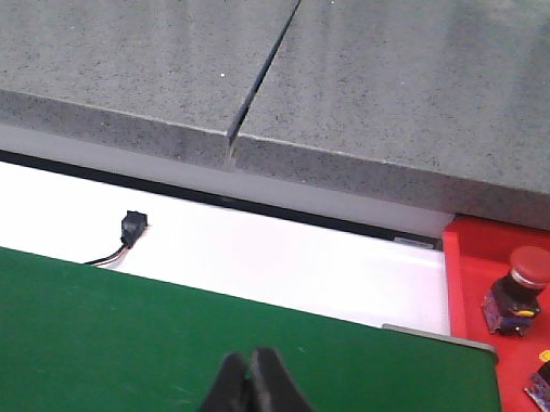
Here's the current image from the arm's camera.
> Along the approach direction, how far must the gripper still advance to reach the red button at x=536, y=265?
29.0 centimeters
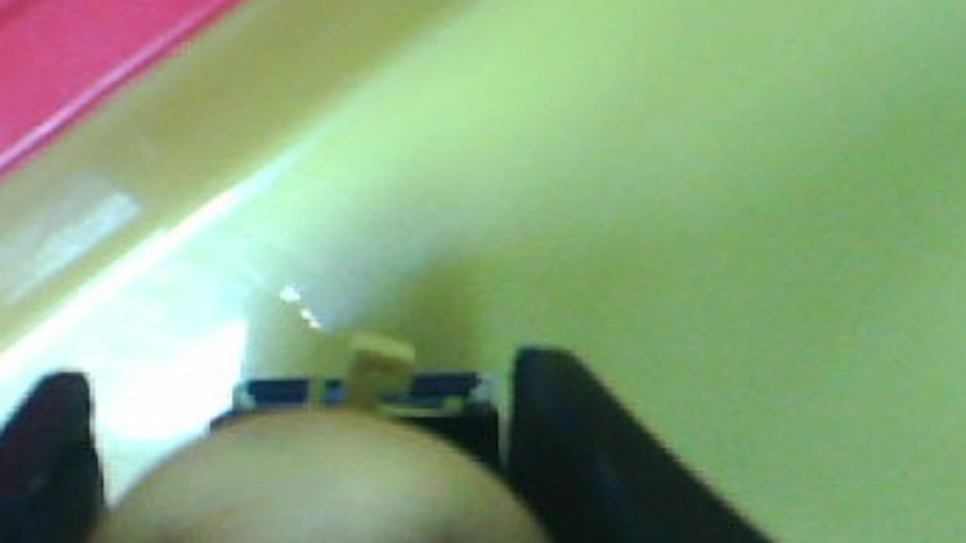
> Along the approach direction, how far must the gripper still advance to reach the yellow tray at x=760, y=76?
6.2 centimeters
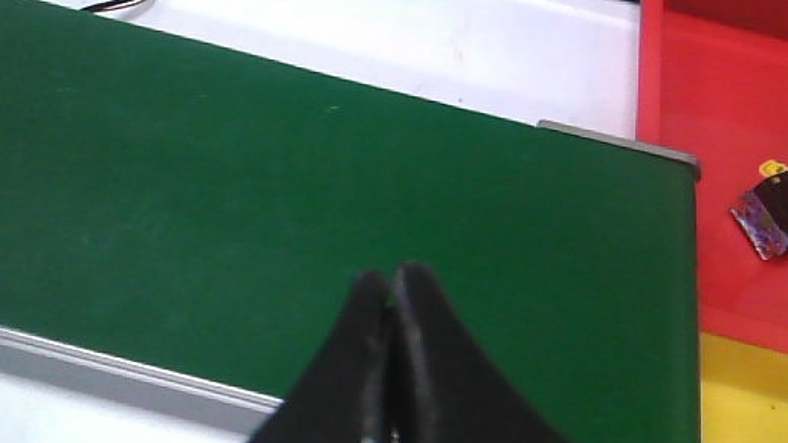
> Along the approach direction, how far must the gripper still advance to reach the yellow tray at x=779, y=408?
19.2 centimeters
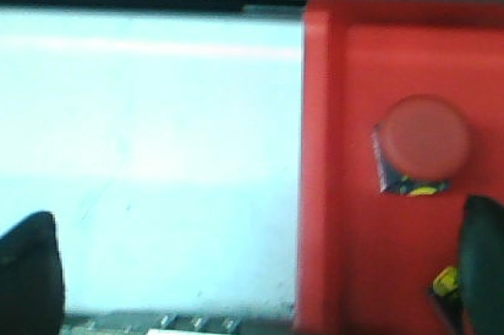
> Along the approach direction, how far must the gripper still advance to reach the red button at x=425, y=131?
13.2 centimeters
